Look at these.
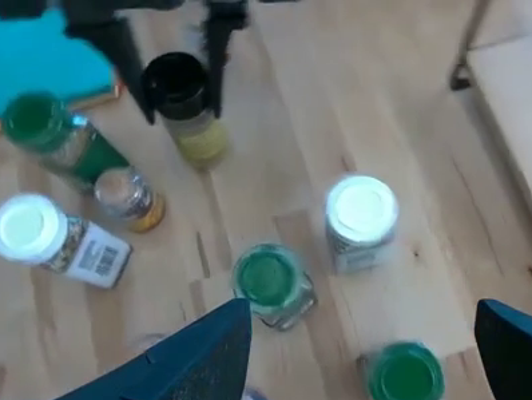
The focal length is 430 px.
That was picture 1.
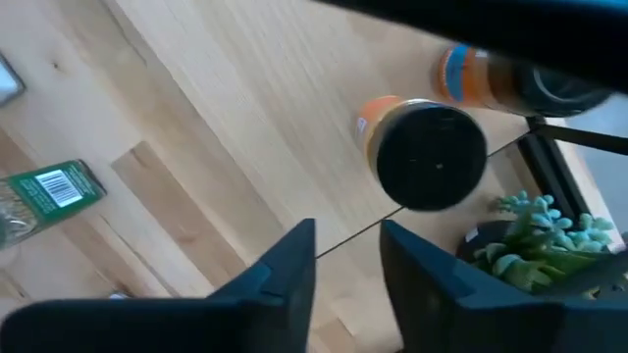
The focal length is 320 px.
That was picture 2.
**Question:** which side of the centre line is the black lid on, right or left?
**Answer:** Right.

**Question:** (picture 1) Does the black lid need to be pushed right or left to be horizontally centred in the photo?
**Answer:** Right.

